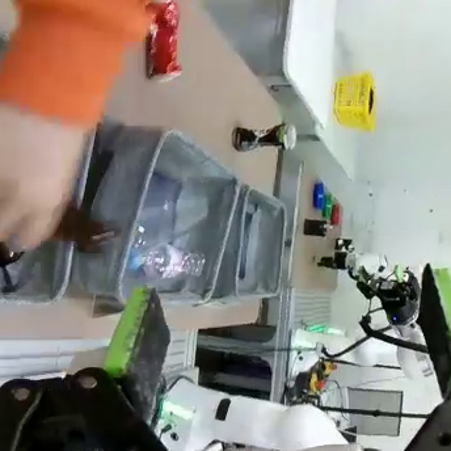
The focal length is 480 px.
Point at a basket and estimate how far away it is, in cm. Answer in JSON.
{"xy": [354, 105], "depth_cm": 246.3}
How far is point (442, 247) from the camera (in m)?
3.439
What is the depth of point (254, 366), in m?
2.345
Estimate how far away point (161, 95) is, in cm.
76.4
